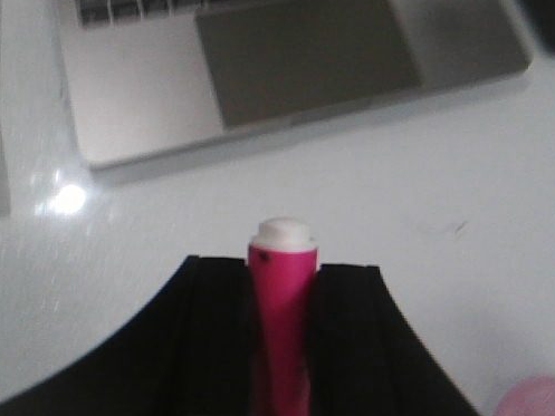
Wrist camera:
> Now determine: the spot at x=455, y=108 or the spot at x=166, y=352, which is farther from the camera?
spot at x=455, y=108
> Please tell me whether the spot at x=452, y=155 or the spot at x=143, y=334 is farther from the camera.
spot at x=452, y=155
> Say the depth of the spot at x=331, y=181. Report lengths in inches. Number only.
13.3
> Quick one: depth of the spot at x=434, y=364, in inches? Number only.
3.3
> Please report the distance between the lens and the spot at x=470, y=230. Report lengths in inches. Number only.
13.3
> The spot at x=434, y=364 and the spot at x=470, y=230: distance, in inches? Number only.
10.6
